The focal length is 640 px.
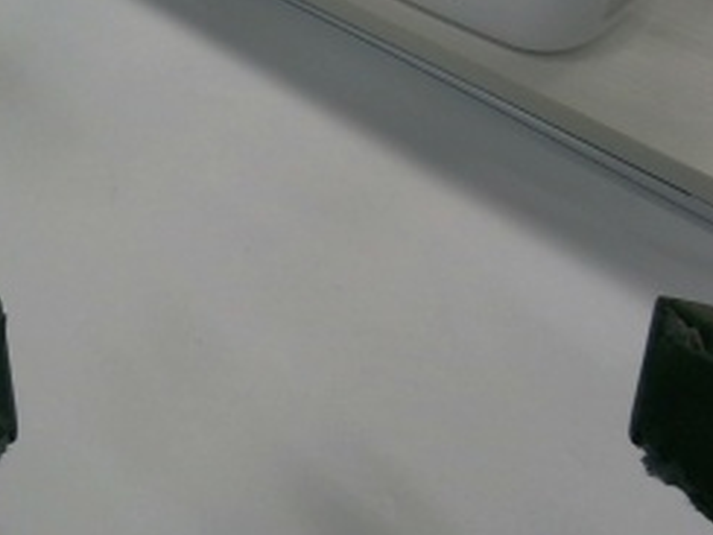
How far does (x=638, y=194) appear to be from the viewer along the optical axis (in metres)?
0.24

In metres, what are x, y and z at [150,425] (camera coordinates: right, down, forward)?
(-0.059, 0.045, 0.173)

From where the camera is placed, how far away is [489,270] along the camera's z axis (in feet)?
0.70

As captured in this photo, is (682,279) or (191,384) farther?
(682,279)

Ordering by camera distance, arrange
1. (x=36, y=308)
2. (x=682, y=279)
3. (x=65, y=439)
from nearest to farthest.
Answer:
(x=65, y=439)
(x=36, y=308)
(x=682, y=279)

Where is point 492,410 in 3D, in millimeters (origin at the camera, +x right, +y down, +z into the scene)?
(37, 41, 185)

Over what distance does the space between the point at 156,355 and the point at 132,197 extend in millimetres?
67

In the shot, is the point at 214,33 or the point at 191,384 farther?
the point at 214,33

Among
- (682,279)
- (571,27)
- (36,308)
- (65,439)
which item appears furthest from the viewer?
(571,27)

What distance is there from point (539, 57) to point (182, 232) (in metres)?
0.15

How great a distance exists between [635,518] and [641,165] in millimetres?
119

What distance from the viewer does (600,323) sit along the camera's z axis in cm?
20.5

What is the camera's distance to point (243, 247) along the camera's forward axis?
0.21 m

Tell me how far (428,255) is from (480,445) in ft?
0.21

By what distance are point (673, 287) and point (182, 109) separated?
0.19 m

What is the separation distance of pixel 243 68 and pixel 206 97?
0.02m

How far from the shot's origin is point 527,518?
0.552 feet

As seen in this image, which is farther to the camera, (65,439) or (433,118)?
(433,118)

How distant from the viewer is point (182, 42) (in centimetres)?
27.9

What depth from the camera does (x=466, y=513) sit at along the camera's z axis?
0.551 feet

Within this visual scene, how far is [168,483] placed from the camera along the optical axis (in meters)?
0.16

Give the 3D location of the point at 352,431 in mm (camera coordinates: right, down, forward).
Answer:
(-2, 46, 178)

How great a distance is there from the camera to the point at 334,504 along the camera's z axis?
6.52 inches
